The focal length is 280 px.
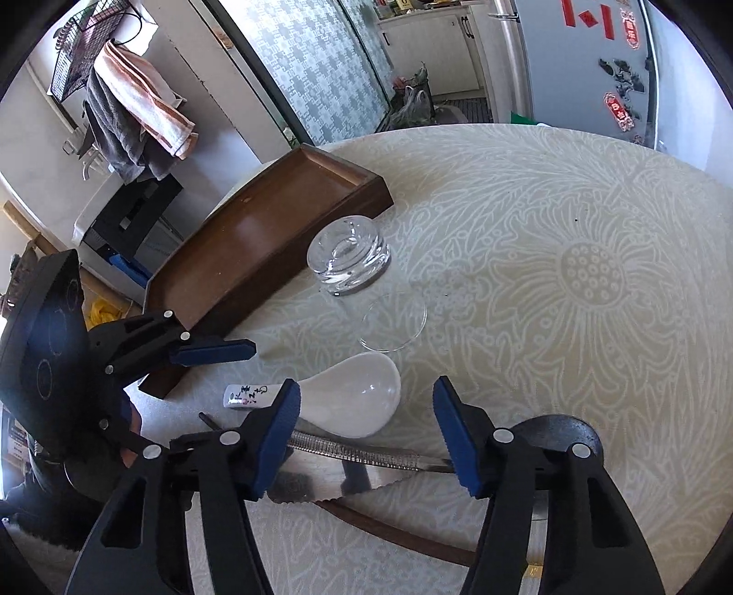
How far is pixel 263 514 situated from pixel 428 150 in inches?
12.84

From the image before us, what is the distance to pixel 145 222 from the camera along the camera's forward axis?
0.694 m

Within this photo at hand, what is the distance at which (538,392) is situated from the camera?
0.361ft

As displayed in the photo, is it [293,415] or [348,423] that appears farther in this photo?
[348,423]

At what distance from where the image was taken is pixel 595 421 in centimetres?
9.0

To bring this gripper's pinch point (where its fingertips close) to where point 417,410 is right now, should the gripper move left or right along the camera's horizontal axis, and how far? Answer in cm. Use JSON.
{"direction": "right", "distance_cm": 2.4}

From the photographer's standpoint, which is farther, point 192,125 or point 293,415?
point 192,125

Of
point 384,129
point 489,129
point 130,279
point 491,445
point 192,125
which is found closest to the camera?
point 491,445

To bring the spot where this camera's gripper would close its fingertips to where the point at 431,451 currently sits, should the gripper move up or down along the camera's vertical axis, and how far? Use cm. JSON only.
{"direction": "down", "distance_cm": 3.0}

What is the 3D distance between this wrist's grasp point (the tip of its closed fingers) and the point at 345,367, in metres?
0.017

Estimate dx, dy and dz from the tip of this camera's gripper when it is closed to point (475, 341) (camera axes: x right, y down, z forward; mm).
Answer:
(55, -20, 7)

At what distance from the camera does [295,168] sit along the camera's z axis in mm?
305

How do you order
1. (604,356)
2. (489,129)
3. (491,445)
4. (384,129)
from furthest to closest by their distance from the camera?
(384,129) → (489,129) → (604,356) → (491,445)

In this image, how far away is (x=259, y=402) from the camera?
0.153m

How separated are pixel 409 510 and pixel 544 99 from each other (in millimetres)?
821

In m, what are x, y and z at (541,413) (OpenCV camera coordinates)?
(0.081, 0.048, 0.104)

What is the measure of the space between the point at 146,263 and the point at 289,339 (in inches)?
43.45

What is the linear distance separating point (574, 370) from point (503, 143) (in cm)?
21.6

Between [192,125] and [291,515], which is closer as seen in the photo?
[291,515]

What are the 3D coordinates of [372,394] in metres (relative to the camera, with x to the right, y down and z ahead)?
(0.003, 0.039, 0.126)

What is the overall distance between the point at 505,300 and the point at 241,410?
0.180 metres

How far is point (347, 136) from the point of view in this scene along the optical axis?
1.065m

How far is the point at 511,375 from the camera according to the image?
120 mm

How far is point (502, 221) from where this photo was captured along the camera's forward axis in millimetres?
167

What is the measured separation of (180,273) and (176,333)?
185mm

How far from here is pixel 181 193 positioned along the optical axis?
811 mm

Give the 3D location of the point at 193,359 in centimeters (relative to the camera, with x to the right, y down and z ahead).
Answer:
(-11.5, 3.4, 16.0)
